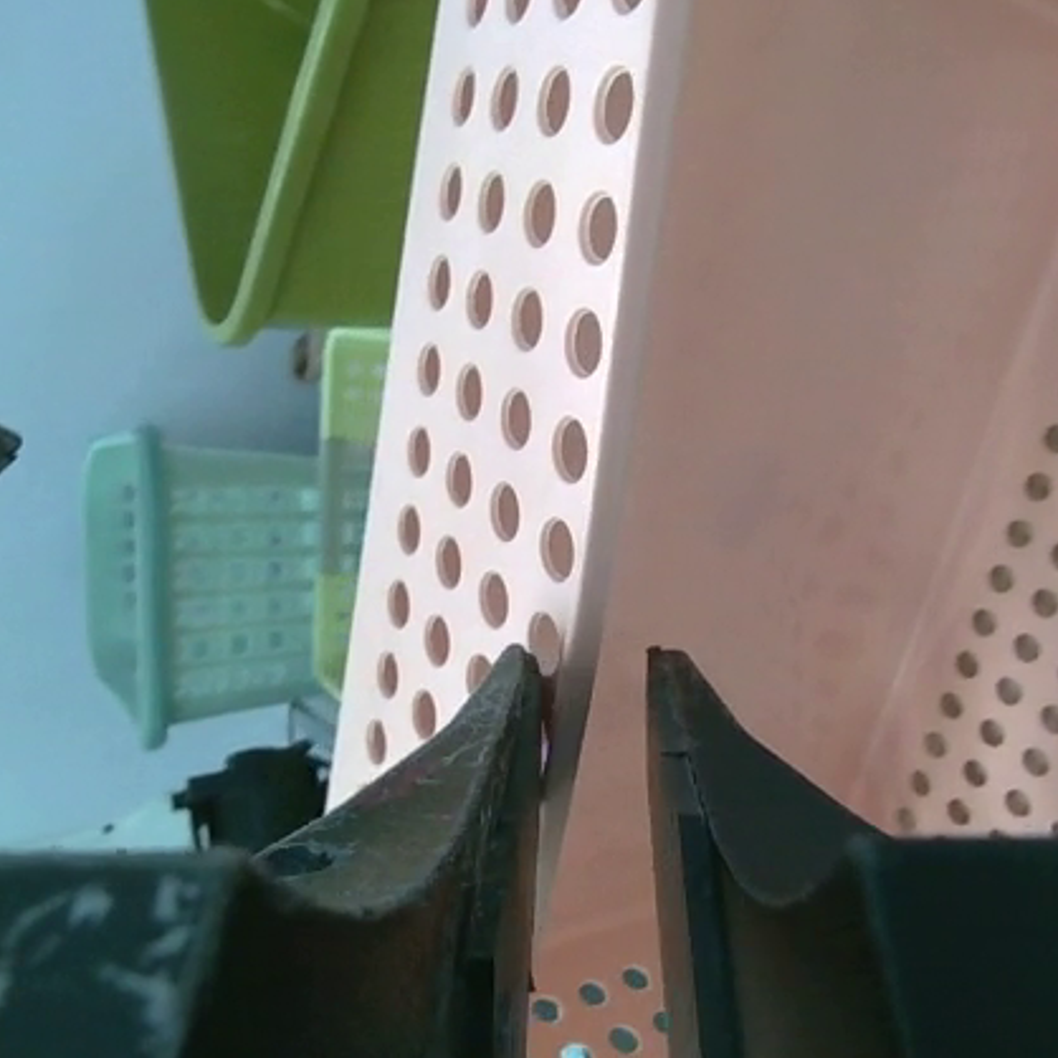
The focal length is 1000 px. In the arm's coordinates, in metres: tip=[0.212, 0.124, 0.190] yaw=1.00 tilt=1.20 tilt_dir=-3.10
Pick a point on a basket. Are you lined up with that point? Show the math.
Basket: at (894, 282)
Going straight down, the gripper lands at: (607, 664)
Offset right in the image ≈ -0.039 m (measured in the arm's xy plane; from this camera angle, the point appears right of the landing spot)
Offset up in the image ≈ 0.081 m
Image right, in the arm's axes = (cos(yaw), sin(yaw)) = (cos(1.00), sin(1.00)) = (0.540, 0.841)
Image up, in the arm's axes = (-sin(yaw), cos(yaw)) = (-0.841, 0.540)
Move = offset right × image right + offset up × image up = -0.039 × (0.540, 0.841) + 0.081 × (-0.841, 0.540) = (-0.089, 0.011) m
New position = tip + move = (0.212, 0.124) + (-0.089, 0.011) = (0.123, 0.135) m
Length of the move = √((-0.089)² + 0.011²) = 0.090 m
Lined up (within 0.02 m)? 0.090 ≥ 0.02, so no
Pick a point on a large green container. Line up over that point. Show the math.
Large green container: at (320, 97)
Going straight down, the gripper lands at: (607, 664)
Offset right in the image ≈ -0.218 m
Offset up in the image ≈ 0.168 m
Image right, in the arm's axes = (cos(yaw), sin(yaw)) = (cos(1.00), sin(1.00)) = (0.540, 0.841)
Image up, in the arm's axes = (-sin(yaw), cos(yaw)) = (-0.841, 0.540)
Move = offset right × image right + offset up × image up = -0.218 × (0.540, 0.841) + 0.168 × (-0.841, 0.540) = (-0.259, -0.093) m
New position = tip + move = (0.212, 0.124) + (-0.259, -0.093) = (-0.047, 0.031) m
Length of the move = √((-0.259)² + (-0.093)²) = 0.275 m
Lined up before the move (within 0.02 m)? 0.275 ≥ 0.02, so no
